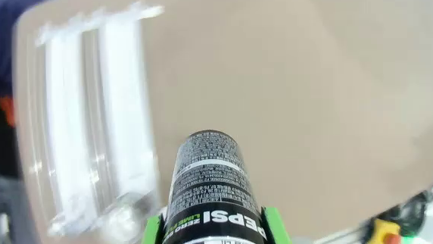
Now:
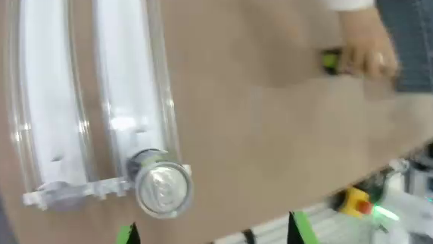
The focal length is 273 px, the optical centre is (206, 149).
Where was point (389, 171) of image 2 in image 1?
[430, 199]
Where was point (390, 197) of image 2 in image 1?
[428, 226]
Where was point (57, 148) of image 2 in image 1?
[73, 189]
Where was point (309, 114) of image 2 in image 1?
[304, 150]
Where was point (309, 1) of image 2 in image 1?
[298, 34]
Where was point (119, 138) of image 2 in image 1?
[119, 181]
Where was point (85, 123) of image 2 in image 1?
[94, 170]
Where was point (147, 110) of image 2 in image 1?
[141, 158]
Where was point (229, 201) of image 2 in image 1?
hidden
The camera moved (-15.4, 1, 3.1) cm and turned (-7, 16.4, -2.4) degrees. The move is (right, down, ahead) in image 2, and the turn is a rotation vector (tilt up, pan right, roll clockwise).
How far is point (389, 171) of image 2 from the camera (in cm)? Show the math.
Match in image 1: (430, 199)
Lens distortion: too large to triangulate
Depth ≈ 78.6 cm
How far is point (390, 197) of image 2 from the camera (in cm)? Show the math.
Match in image 1: (428, 226)
Lens distortion: too large to triangulate
Depth ≈ 76.0 cm
